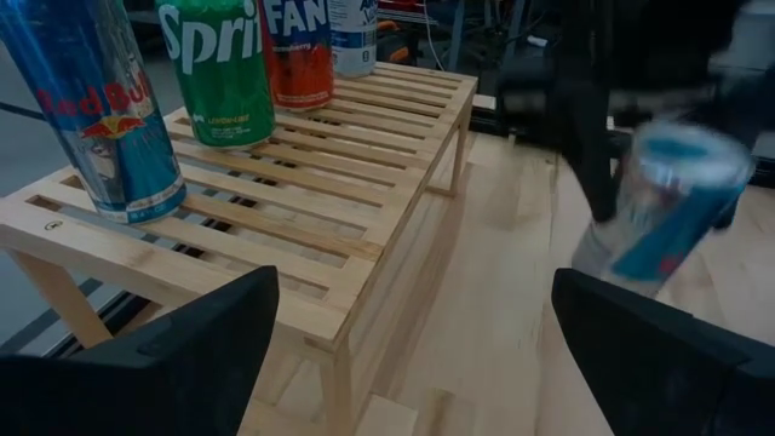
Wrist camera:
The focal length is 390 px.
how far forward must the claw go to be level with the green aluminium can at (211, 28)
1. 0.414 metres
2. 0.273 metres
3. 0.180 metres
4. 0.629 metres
3
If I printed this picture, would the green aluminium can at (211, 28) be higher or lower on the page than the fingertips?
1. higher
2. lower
1
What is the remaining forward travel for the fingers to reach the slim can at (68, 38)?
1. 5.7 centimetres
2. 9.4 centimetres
2
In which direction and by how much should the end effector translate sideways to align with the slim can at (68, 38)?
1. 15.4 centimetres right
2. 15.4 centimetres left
2
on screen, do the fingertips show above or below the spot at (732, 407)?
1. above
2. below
1
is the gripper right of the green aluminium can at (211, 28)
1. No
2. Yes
2
